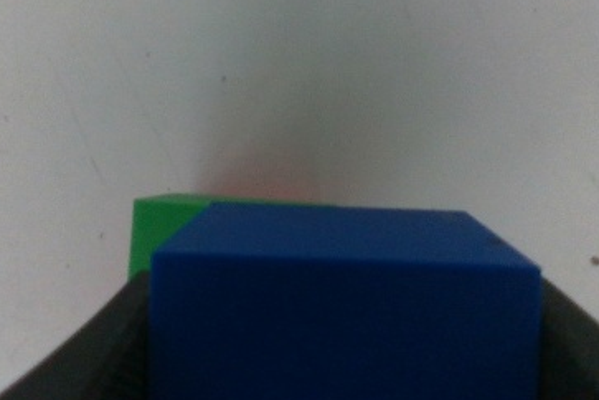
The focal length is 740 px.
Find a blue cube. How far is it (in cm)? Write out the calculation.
Position in the image: (347, 318)
Edges: (150, 319), (538, 319)
Size in pixels = 538 - 150 = 388 px
True size ≈ 5.2 cm
Depth = focal length × true size / size in pixels = 740 × 5.2 / 388 = 9.9 cm
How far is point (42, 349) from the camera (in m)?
0.266
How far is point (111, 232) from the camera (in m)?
0.270
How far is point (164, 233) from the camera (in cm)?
17.1
